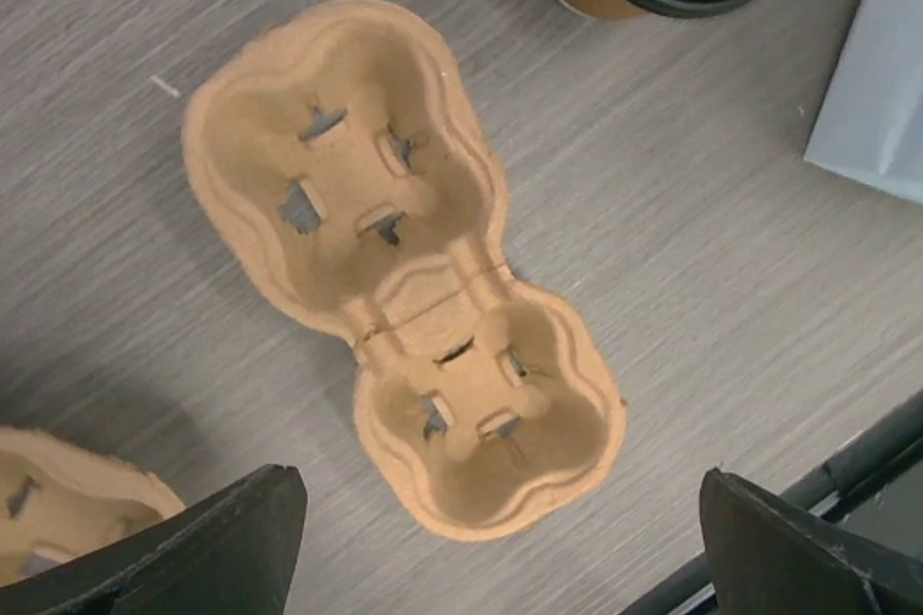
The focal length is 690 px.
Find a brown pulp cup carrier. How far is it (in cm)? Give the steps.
Location: (345, 171)
Edges: (272, 33), (543, 513)
Size in pixels = sqrt((543 - 272)^2 + (513 - 33)^2) = 551 px
Real size: about 21.1 cm
Depth = focal length * real size / size in pixels = 690 * 21.1 / 551 = 26.4 cm
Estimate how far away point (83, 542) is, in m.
0.31
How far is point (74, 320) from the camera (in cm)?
28.2
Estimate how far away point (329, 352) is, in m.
0.31
